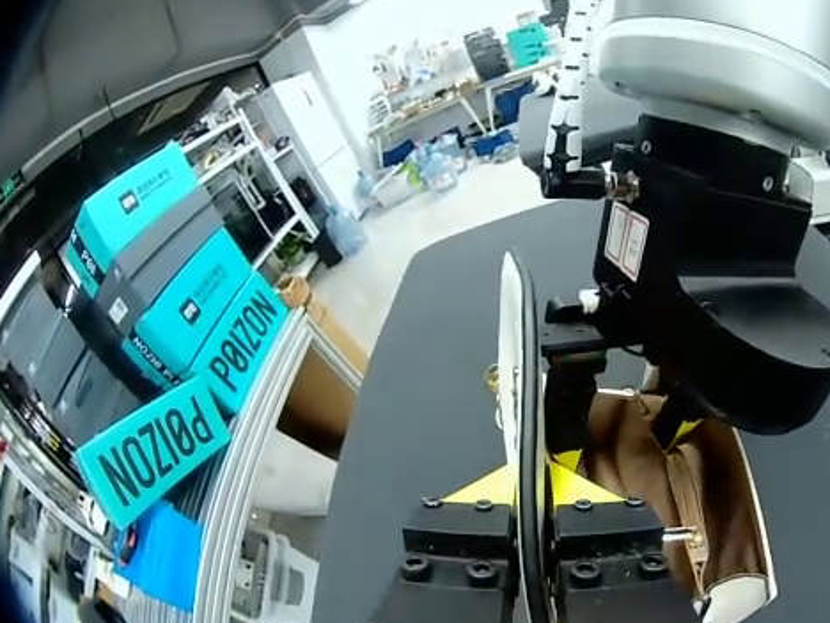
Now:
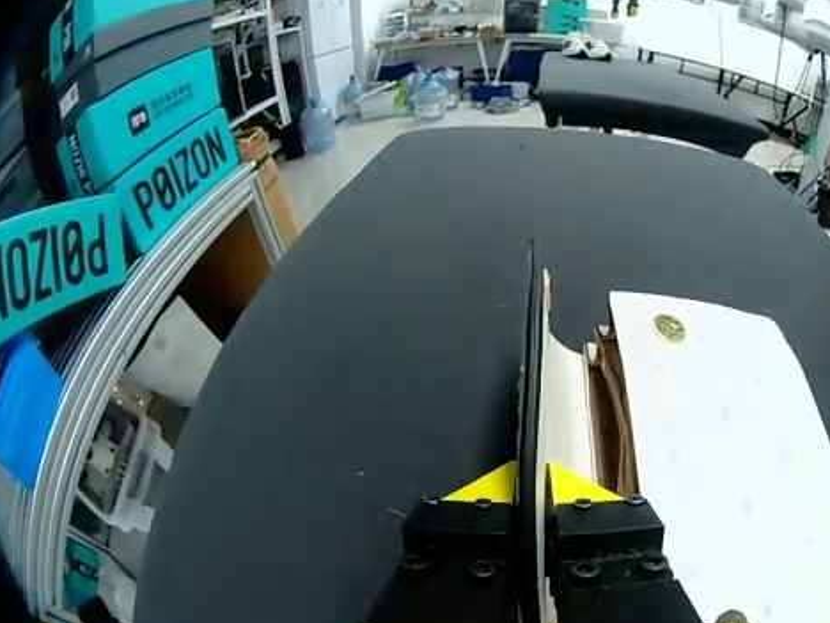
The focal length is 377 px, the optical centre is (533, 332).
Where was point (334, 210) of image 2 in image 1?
[381, 352]
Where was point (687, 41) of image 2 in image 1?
hidden
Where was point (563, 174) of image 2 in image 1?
[547, 263]
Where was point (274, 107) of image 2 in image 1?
[298, 224]
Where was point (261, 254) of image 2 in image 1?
[336, 377]
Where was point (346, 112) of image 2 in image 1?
[367, 206]
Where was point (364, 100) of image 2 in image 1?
[379, 190]
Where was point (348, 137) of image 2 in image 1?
[377, 229]
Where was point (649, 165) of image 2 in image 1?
hidden
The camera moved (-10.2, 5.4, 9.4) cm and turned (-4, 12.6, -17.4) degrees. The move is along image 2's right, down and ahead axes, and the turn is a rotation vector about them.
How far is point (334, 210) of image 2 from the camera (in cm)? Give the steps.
In image 1: (381, 352)
Lens distortion: too large to triangulate
Depth ≈ 39.4 cm
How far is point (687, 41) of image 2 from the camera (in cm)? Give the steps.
In image 1: hidden, so can't triangulate
Depth ≈ 309.9 cm
